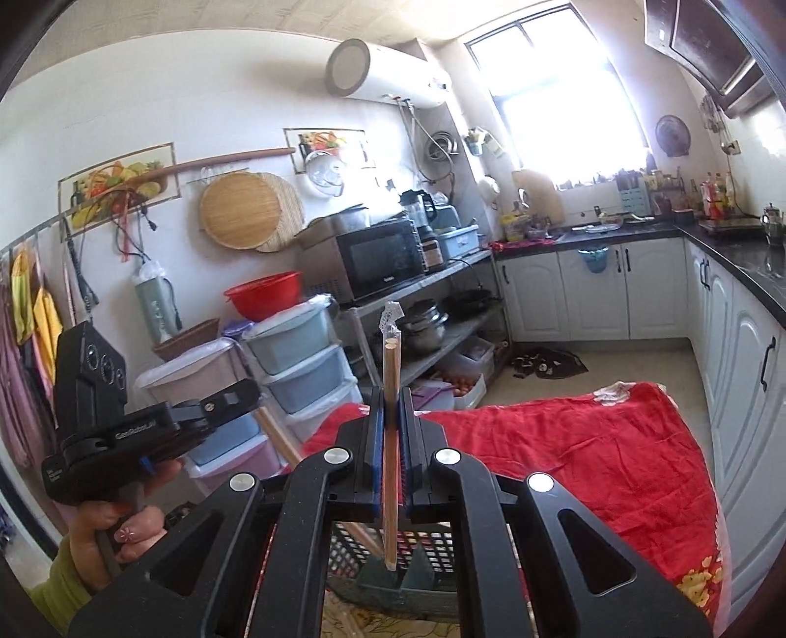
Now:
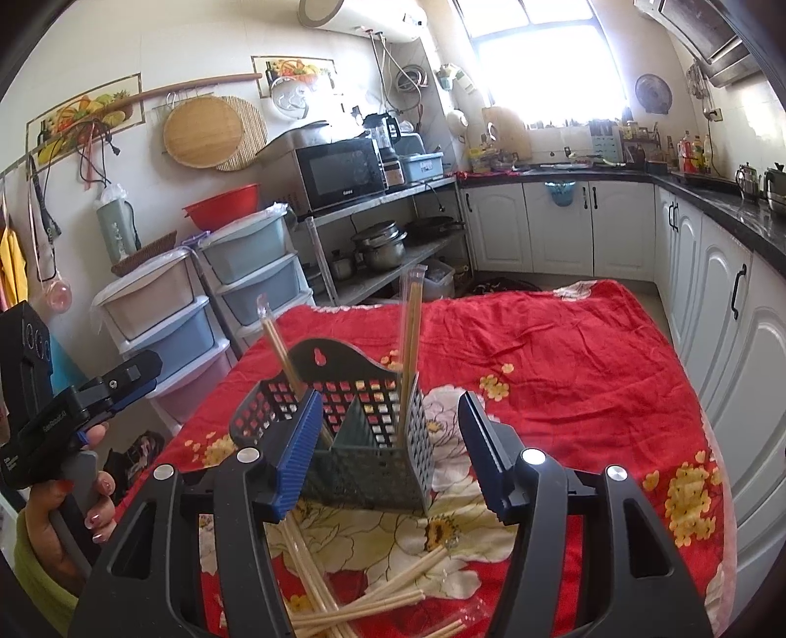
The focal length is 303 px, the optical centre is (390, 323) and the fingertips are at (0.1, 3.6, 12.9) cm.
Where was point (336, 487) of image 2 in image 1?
[396, 603]
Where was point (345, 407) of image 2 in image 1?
[409, 549]
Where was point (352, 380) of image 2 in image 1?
[414, 532]
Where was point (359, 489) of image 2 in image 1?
[416, 605]
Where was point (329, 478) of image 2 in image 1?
[392, 598]
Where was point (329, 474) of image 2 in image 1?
[393, 599]
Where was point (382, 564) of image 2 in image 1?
out of view
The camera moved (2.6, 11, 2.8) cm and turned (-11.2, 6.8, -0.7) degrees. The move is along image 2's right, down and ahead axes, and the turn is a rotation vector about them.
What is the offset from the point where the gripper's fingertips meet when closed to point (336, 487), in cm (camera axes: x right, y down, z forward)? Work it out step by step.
Same point in image 1: (396, 603)
Lens distortion: too large to triangulate
Depth ≈ 25.1 cm
Right of the camera ≈ -5.0 cm
Down from the camera ≈ 15.5 cm
Offset = (right, down, depth) - fingertips = (-5.0, 15.5, 25.1) - (0.1, 3.6, 12.9) = (-5.1, 11.9, 12.2) cm
Would the fingertips close on that exact spot? no
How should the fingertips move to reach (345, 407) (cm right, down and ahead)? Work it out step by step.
Same point in image 1: (409, 549)
Lens distortion: too large to triangulate
Depth ≈ 28.5 cm
Right of the camera ≈ -4.4 cm
Down from the camera ≈ 8.2 cm
Offset = (right, down, depth) - fingertips = (-4.4, 8.2, 28.5) - (0.1, 3.6, 12.9) = (-4.5, 4.6, 15.6) cm
Would the fingertips close on that exact spot? no
